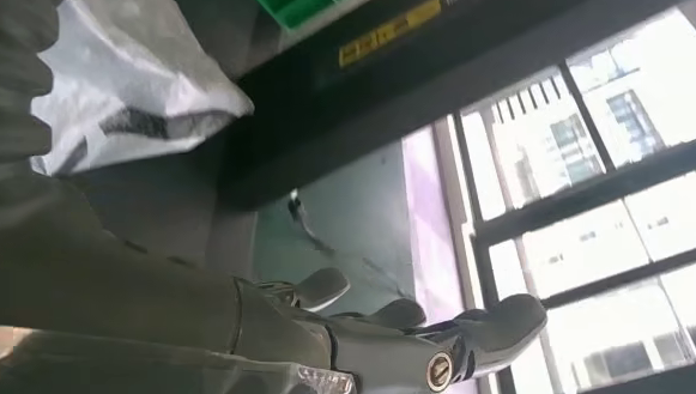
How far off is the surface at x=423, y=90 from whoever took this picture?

346 millimetres

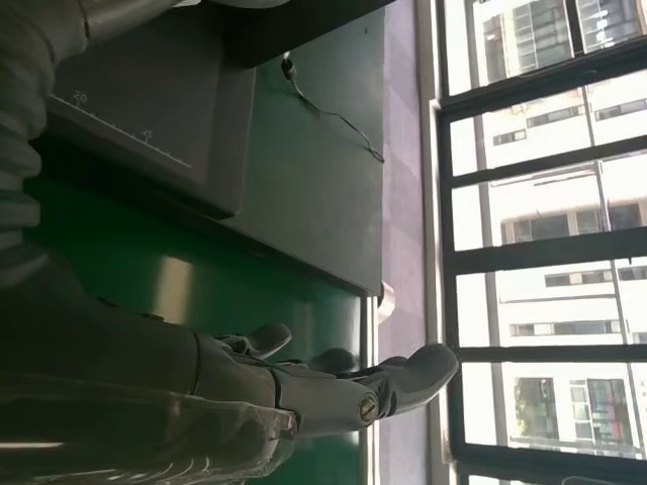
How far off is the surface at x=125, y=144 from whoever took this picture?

294 millimetres

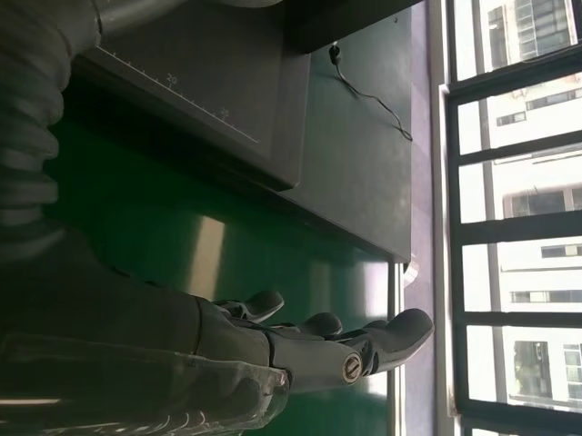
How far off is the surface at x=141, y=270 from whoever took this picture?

328 millimetres

